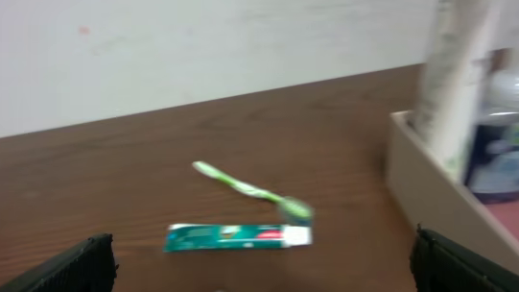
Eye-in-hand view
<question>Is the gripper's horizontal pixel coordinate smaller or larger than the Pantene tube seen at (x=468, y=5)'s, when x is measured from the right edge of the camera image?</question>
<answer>Larger</answer>
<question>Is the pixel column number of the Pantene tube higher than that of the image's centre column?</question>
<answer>Yes</answer>
